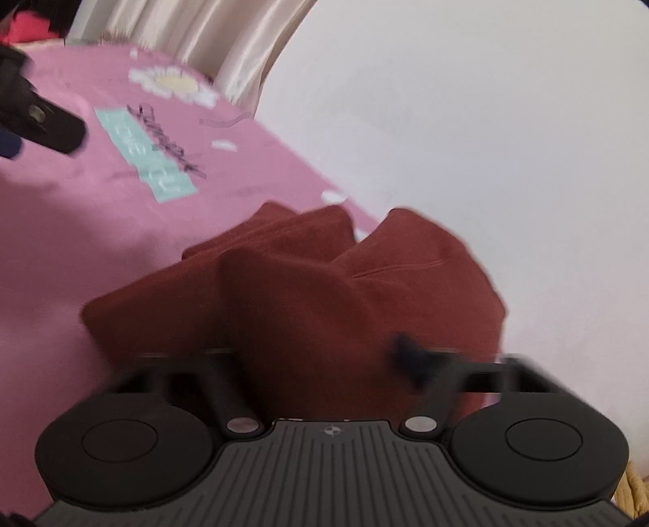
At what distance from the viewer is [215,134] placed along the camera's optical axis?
1.172 feet

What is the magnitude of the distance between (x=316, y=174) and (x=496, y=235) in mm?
268

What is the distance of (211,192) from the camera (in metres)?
0.27

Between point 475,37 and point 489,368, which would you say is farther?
point 475,37

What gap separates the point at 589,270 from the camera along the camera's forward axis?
32.0cm

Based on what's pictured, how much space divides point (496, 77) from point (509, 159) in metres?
0.11

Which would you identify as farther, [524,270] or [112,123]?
[524,270]

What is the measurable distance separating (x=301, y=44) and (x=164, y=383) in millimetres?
473

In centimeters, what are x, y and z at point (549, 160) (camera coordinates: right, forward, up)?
(28.6, 30.5, 14.0)

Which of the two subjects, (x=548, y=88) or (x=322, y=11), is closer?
(x=548, y=88)

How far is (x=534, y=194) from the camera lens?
0.33 m

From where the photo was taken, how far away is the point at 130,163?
0.23 m

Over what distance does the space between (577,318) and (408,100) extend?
1.331 ft

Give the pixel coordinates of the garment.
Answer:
(324, 292)

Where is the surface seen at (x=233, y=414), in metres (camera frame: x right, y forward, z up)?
(-0.023, 0.061, -0.034)

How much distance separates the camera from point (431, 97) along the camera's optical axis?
0.34 metres

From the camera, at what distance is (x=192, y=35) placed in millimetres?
476

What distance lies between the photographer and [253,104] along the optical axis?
42.4 centimetres
